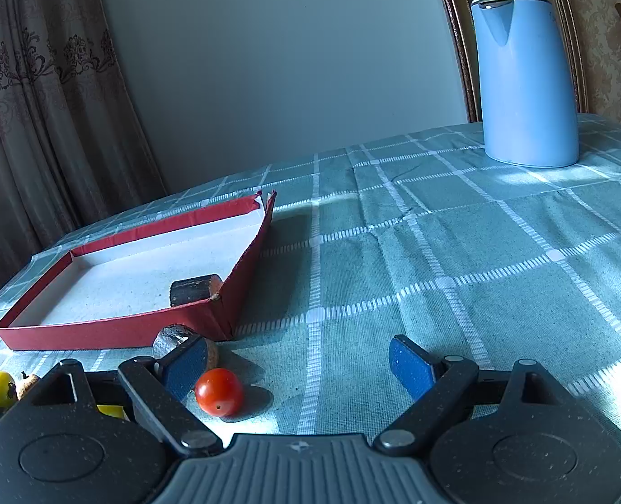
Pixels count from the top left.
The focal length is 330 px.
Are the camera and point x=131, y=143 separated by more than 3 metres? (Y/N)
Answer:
N
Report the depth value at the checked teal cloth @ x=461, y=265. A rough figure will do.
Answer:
0.22 metres
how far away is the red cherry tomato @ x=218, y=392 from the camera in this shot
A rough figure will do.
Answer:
0.16 metres
